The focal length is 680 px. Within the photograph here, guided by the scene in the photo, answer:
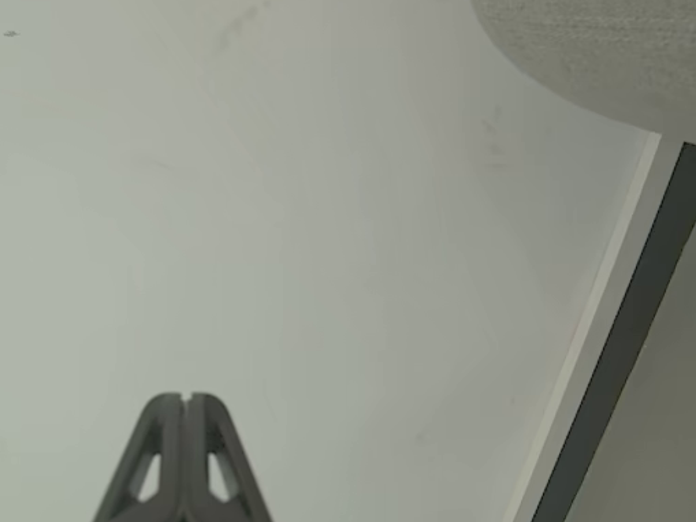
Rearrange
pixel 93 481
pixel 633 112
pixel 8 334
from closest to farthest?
pixel 633 112
pixel 8 334
pixel 93 481

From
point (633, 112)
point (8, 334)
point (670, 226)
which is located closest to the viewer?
point (633, 112)

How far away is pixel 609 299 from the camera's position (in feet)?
2.26

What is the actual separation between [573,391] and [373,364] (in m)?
0.21

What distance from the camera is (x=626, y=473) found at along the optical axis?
71.2 centimetres

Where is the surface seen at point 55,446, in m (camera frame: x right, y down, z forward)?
(-0.280, 0.175, 0.584)

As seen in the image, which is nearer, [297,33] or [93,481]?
[297,33]

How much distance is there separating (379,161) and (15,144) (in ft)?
0.97

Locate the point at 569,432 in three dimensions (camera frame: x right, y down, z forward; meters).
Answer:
(0.225, 0.179, 0.733)

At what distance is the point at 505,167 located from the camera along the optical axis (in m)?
0.62

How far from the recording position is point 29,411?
566 millimetres

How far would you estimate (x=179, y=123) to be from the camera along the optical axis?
53.3cm

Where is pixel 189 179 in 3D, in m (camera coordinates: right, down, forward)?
(-0.131, -0.068, 0.548)

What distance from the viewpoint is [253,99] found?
545 mm

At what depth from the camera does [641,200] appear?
66.3cm

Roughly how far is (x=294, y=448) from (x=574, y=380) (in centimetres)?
28.5

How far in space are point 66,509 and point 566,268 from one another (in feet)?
1.76

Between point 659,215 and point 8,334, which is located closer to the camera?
point 8,334

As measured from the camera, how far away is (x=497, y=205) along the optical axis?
635mm

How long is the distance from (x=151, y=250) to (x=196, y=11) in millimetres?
186

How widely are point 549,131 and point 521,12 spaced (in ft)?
0.88

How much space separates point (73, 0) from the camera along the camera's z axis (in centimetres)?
48.5

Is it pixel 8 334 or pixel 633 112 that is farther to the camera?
pixel 8 334
